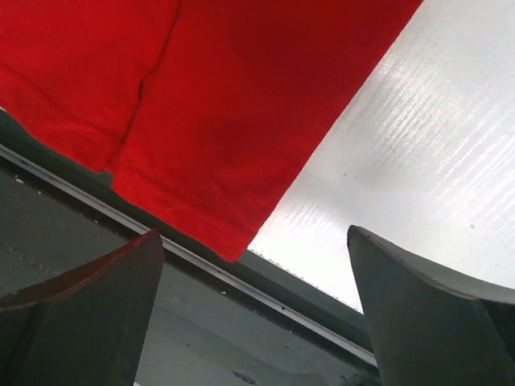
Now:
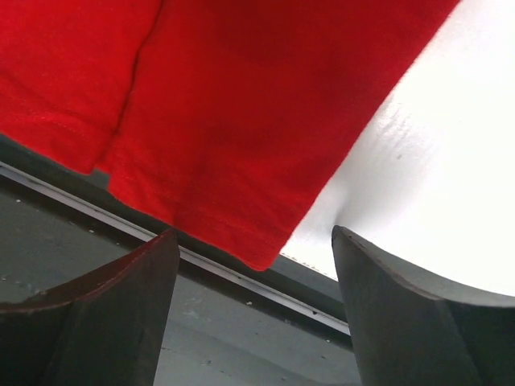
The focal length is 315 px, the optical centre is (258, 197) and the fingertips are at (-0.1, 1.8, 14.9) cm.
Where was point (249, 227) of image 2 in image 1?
[222, 225]
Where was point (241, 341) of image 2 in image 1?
[215, 327]
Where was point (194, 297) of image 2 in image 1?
[177, 284]
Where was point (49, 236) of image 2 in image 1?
[62, 223]
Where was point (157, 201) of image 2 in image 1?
[150, 199]
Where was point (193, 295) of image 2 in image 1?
[176, 282]
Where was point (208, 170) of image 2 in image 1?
[192, 176]
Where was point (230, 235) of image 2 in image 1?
[207, 230]
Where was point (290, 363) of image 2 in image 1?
[258, 350]
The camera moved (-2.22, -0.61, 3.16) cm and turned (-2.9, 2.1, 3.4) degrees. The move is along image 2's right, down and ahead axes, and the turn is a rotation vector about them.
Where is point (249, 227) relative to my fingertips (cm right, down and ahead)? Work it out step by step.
Match in image 1: (222, 225)
Lens distortion: small
Corrected for the turn = (222, 225) rotated by (2.9, -2.1, -3.4) degrees = (212, 212)
Parallax in x = 212 − 249 = -37 px
Pixels from centre = 212 − 258 = -46 px
Depth = (focal length × move right − pixels from centre × move ahead) / parallax = (315 × (-2.22) − (-46) × 3.16) / (-37) = (-699.3 − (-145.36)) / (-37) = -553.94 / (-37) = 15.0 cm
Right of the camera = (x − centre x) × depth / focal length = (249 − 258) × 15.0 / 315 = -0.4 cm
Down from the camera = (y − centre y) × depth / focal length = (227 − 197) × 15.0 / 315 = 1.4 cm
Offset = (right, down, depth) − fingertips = (-0.4, 1.4, 15.0) − (-0.1, 1.8, 14.9) = (-0.3, -0.4, 0.1) cm
If I closed now, would that point be between the fingertips? yes
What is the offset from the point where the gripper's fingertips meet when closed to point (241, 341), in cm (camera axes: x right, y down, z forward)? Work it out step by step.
Match in image 1: (215, 327)
Lens distortion: small
Corrected for the turn = (215, 327) rotated by (2.9, -2.1, -3.4) degrees = (211, 312)
Parallax in x = 211 − 241 = -30 px
Pixels from centre = 211 − 258 = -47 px
Depth = (focal length × move right − pixels from centre × move ahead) / parallax = (315 × (-2.22) − (-47) × 3.16) / (-30) = (-699.3 − (-148.52)) / (-30) = -550.78 / (-30) = 18.4 cm
Right of the camera = (x − centre x) × depth / focal length = (241 − 258) × 18.4 / 315 = -1.0 cm
Down from the camera = (y − centre y) × depth / focal length = (341 − 197) × 18.4 / 315 = 8.4 cm
Offset = (right, down, depth) − fingertips = (-1.0, 8.4, 18.4) − (-0.1, 1.8, 14.9) = (-0.9, 6.6, 3.5) cm
If I closed now, would that point be between the fingertips? no
